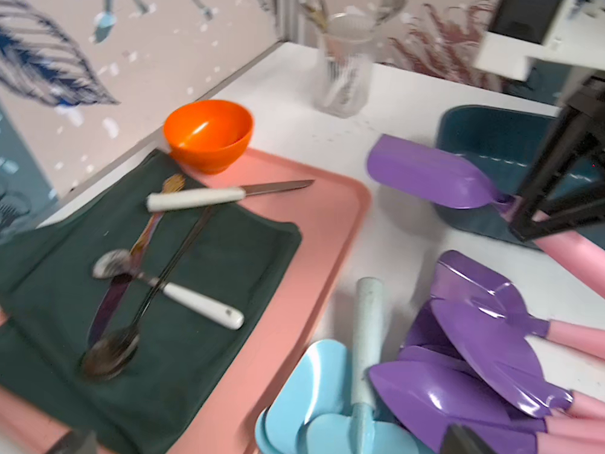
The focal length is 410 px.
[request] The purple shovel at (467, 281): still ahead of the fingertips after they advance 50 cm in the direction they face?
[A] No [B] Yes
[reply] A
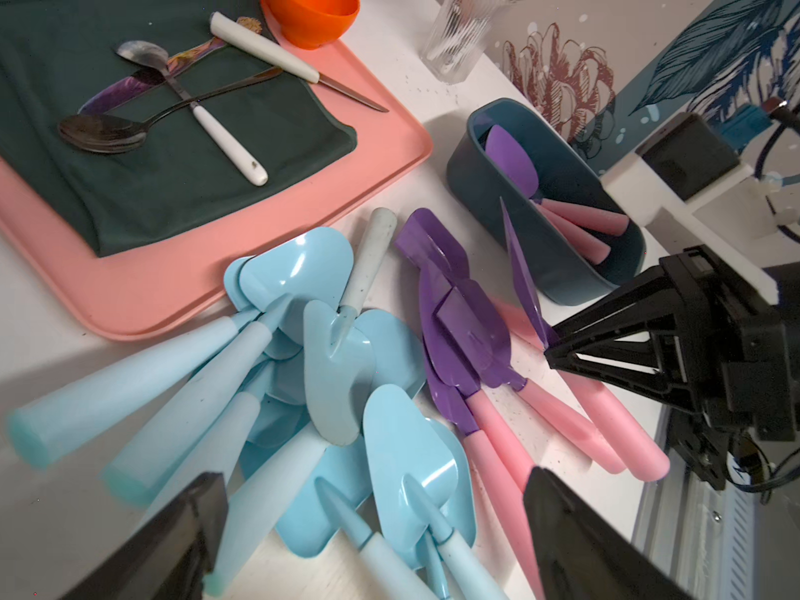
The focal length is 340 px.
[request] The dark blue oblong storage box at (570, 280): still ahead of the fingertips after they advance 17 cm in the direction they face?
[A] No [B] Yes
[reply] B
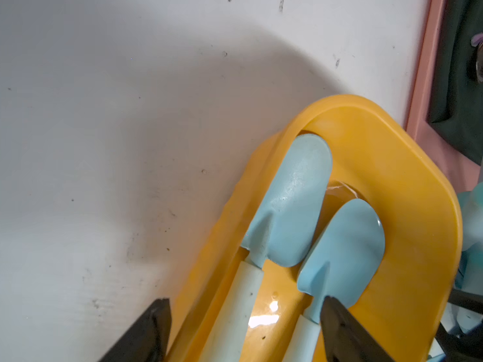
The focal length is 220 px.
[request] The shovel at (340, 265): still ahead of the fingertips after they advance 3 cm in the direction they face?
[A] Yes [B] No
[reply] A
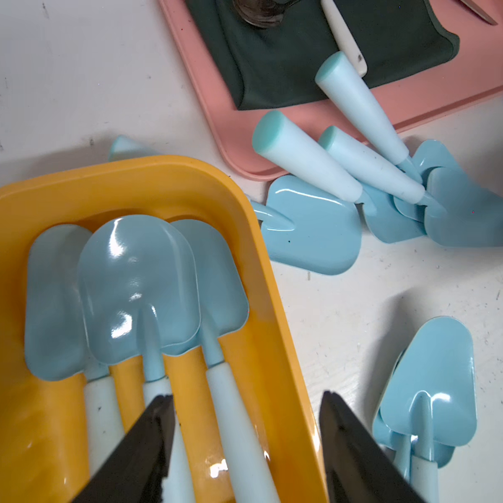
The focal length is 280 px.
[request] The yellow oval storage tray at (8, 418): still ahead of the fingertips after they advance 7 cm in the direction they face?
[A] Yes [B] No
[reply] B
